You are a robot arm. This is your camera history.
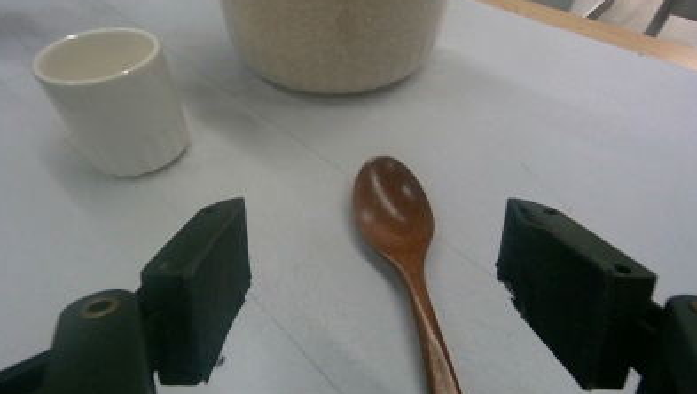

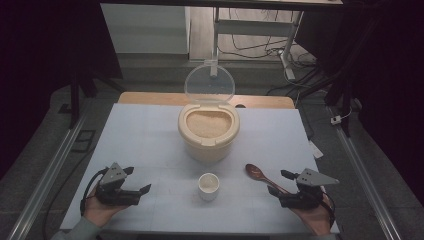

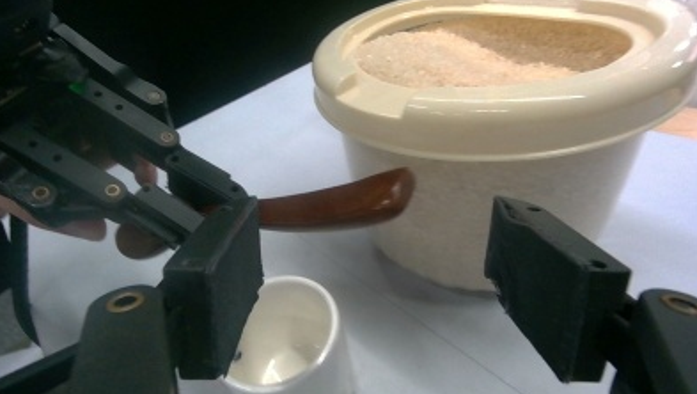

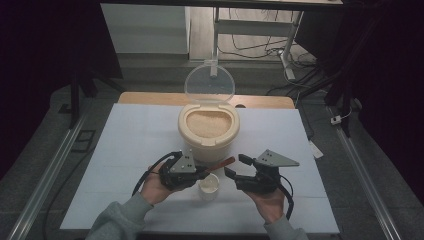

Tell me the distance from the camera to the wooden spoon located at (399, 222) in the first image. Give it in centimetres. Roughly 19.5 cm.
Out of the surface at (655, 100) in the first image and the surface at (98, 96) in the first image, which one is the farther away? The surface at (655, 100) in the first image is more distant.
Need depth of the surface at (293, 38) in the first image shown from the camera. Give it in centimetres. Roughly 24.7 cm from the viewpoint.
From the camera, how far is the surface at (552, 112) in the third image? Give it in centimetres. It's 15.0 cm away.
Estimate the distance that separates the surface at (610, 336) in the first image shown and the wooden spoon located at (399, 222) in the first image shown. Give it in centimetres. Best guess: 12.8 cm.
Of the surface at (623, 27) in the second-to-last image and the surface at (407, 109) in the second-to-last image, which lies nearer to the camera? The surface at (407, 109) in the second-to-last image, it seems.
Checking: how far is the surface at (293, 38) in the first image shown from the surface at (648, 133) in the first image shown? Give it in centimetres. About 25.3 cm apart.
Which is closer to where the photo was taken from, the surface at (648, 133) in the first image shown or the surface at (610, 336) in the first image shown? The surface at (610, 336) in the first image shown, I think.
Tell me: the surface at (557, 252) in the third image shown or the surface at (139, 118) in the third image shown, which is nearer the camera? The surface at (557, 252) in the third image shown sits closer.
